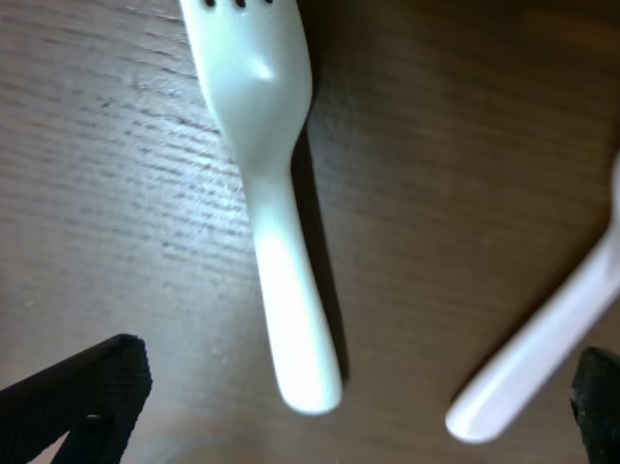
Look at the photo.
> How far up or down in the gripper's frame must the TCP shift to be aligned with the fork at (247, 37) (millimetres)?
Go 65 millimetres up.
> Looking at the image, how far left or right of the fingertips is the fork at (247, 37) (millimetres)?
I'd say 23 millimetres left.
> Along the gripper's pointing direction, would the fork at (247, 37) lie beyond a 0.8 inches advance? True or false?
True
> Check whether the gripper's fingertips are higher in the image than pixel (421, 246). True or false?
False.
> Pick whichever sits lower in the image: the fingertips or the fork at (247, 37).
In the image, the fingertips appear lower than the fork at (247, 37).
